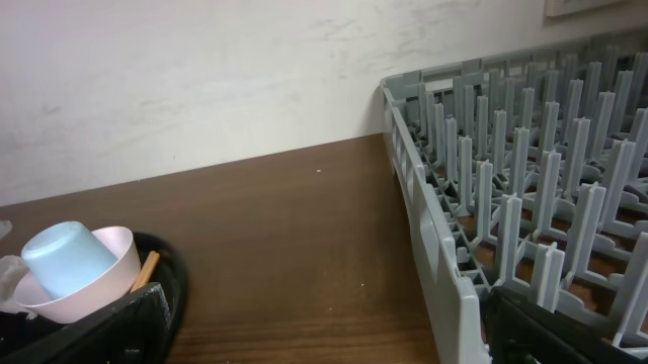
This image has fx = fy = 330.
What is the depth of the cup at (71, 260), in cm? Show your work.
True size ≈ 7.3 cm
Opposite edges: (46, 228), (88, 283)
Size in pixels = sqrt((88 - 46)^2 + (283 - 228)^2) = 69 px
Depth = focal length * true size / size in pixels = 330 * 7.3 / 69 = 34.9 cm
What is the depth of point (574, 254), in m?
0.266
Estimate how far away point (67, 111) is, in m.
0.609
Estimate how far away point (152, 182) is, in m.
0.649
